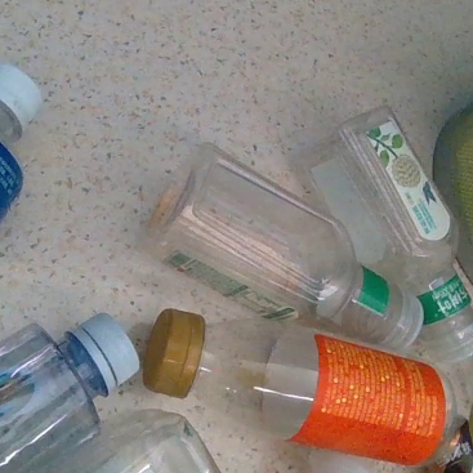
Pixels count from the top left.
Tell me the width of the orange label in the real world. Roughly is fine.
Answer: 51 millimetres
